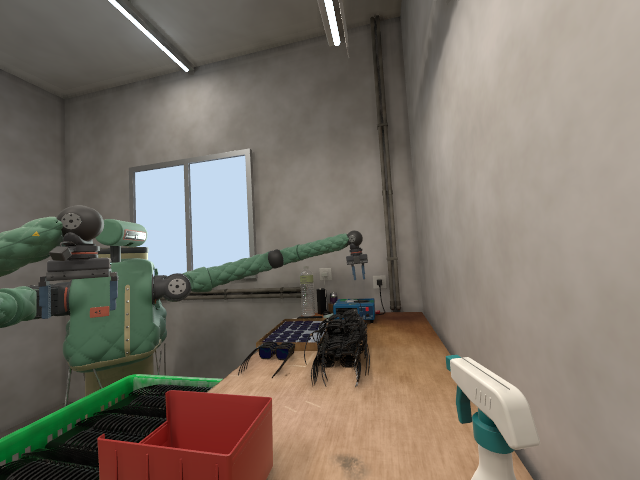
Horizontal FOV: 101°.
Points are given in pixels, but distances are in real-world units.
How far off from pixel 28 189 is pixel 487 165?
3144 mm

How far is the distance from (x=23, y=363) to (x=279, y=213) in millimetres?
2300

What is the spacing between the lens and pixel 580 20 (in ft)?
0.95

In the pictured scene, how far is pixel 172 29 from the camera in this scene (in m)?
1.76

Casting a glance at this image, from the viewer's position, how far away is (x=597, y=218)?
0.939 feet

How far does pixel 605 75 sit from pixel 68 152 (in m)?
3.39

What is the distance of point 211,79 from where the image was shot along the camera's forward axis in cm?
207.8

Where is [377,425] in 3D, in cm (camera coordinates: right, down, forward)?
(13.0, 42.0, 59.7)

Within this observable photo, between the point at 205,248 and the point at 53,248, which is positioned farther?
the point at 205,248

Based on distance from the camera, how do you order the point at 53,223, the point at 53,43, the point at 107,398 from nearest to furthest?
1. the point at 53,223
2. the point at 107,398
3. the point at 53,43

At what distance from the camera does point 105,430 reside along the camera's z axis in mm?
719

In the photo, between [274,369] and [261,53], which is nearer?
[274,369]

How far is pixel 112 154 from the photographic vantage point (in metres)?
2.27

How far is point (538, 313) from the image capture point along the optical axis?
16.12 inches

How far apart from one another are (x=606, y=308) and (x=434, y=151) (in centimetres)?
87.9

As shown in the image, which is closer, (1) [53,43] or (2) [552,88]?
(2) [552,88]

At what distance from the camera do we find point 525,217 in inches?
16.81

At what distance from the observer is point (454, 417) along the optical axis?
1.999 feet

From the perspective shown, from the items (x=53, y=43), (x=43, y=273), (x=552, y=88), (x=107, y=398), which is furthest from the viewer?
(x=43, y=273)

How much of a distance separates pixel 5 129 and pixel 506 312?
3.31 m

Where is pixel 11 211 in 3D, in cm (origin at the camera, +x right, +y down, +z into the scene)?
(-236.8, -21.9, 202.4)

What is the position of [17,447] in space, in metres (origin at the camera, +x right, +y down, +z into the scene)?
(-0.795, 0.545, 0.693)

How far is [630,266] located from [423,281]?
4.482 ft
